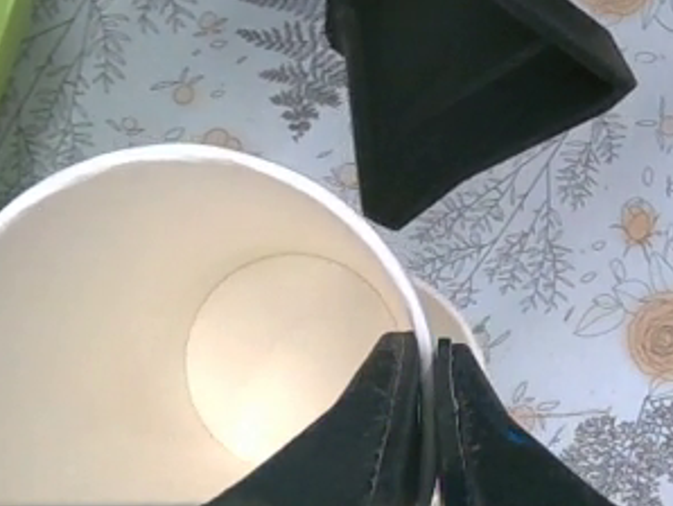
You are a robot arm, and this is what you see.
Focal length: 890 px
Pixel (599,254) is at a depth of 0.397 metres.
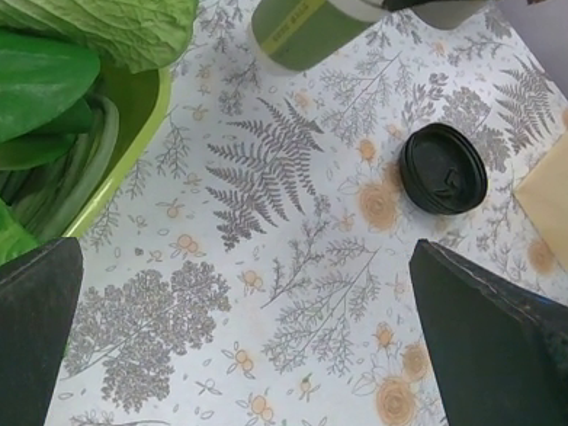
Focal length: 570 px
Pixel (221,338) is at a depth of 0.427 metres.
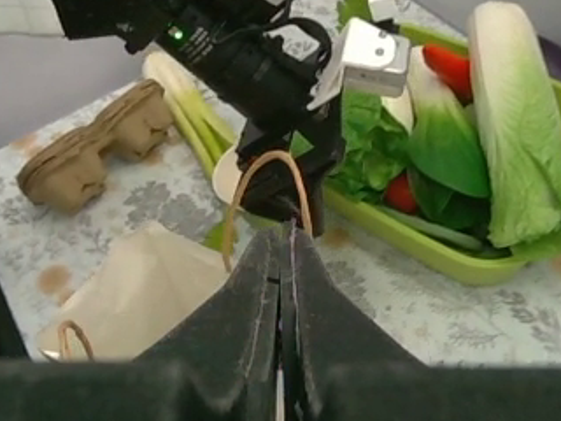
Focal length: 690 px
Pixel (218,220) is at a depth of 0.835 metres.
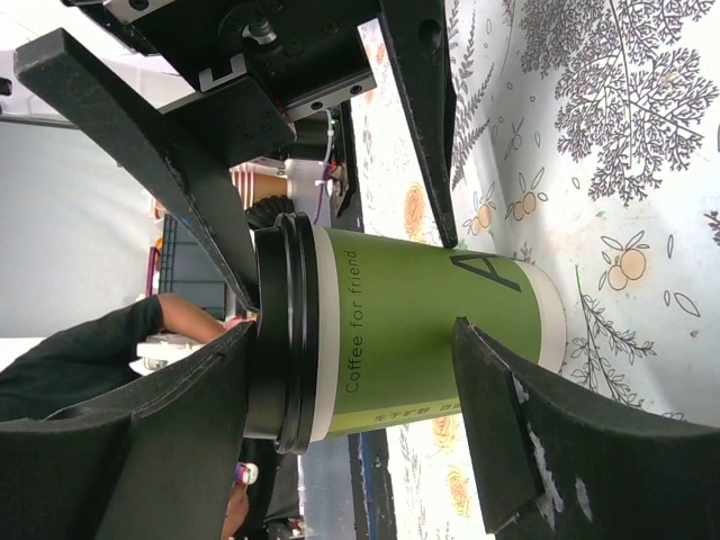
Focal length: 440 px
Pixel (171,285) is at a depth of 2.357 metres.
